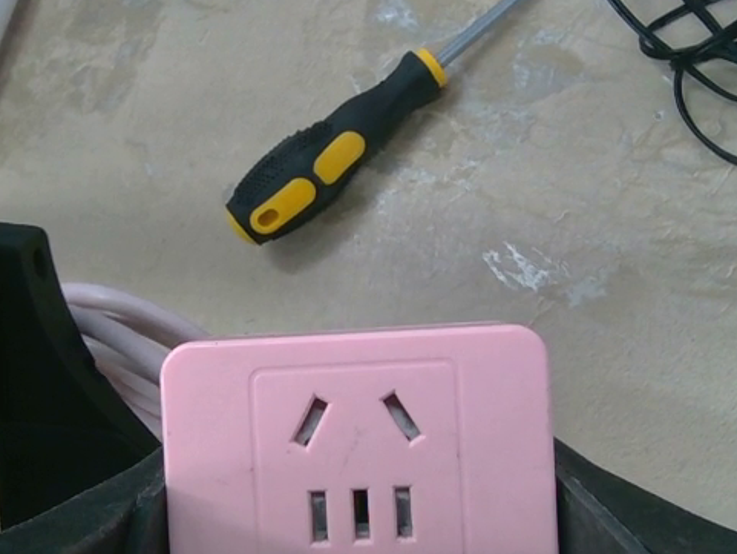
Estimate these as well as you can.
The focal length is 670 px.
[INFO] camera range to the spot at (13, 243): 0.159 m
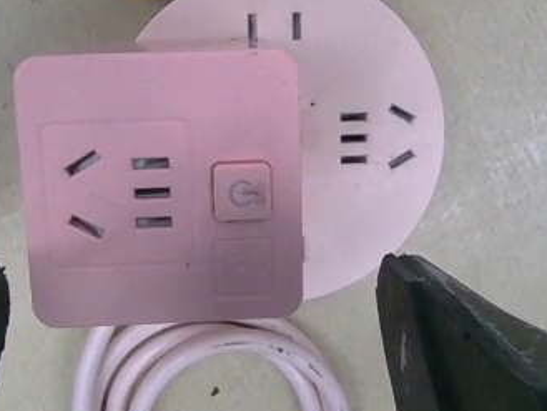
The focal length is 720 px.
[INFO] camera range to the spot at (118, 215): 0.149 m
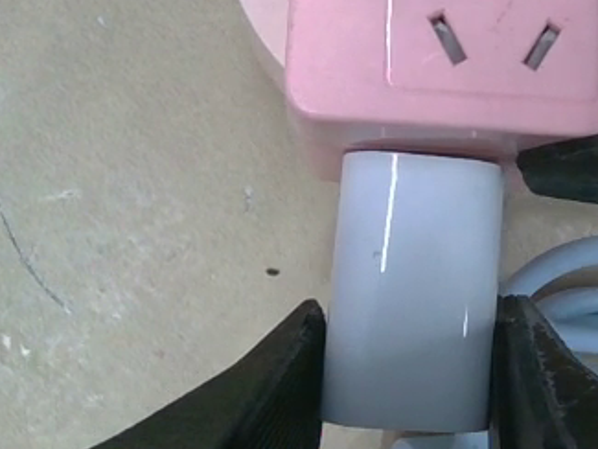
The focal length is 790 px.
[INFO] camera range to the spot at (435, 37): 0.109 m
